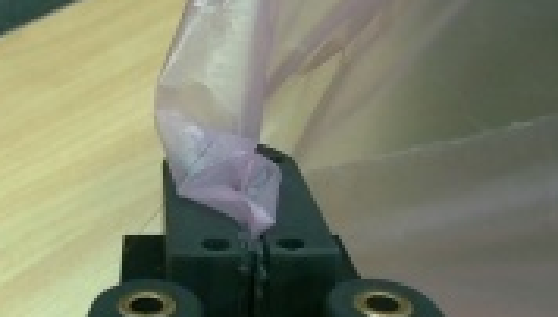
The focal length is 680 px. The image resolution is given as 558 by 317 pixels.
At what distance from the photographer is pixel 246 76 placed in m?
0.116

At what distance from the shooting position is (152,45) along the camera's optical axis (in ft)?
1.202

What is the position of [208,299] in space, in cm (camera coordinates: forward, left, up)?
(8.6, 0.9, -1.8)

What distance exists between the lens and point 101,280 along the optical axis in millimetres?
261

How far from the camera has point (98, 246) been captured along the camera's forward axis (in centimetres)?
27.2

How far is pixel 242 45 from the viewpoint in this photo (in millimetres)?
118

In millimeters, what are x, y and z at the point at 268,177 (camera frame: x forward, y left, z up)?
(107, 2, -3)

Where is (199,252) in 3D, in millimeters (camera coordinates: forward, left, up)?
(86, 10, -12)

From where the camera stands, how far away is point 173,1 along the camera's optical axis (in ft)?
1.300

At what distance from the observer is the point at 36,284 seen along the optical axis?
25.6 cm

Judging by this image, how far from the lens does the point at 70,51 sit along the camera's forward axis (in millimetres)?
356

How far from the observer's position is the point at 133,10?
1.268 ft
